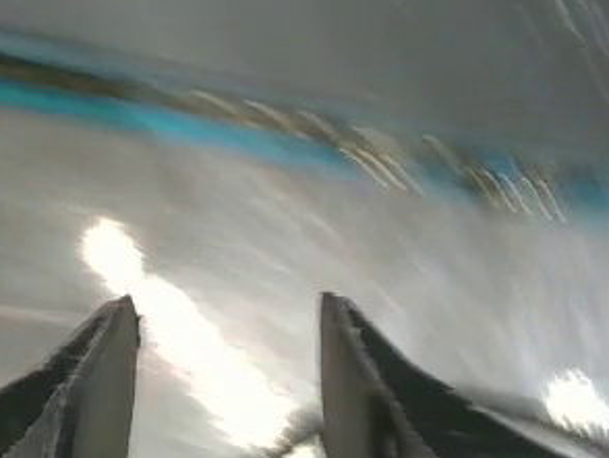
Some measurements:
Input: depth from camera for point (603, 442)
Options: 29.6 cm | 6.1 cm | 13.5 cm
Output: 29.6 cm
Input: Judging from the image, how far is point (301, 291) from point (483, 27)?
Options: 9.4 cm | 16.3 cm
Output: 9.4 cm
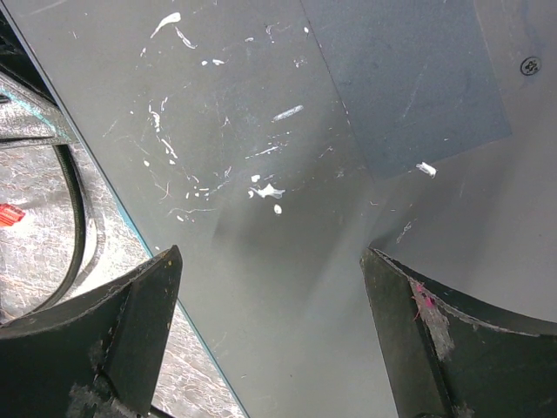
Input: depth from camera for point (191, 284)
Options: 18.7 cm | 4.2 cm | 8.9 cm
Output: 18.7 cm
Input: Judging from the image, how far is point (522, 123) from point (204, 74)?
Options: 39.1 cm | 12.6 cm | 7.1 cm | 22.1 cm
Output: 12.6 cm
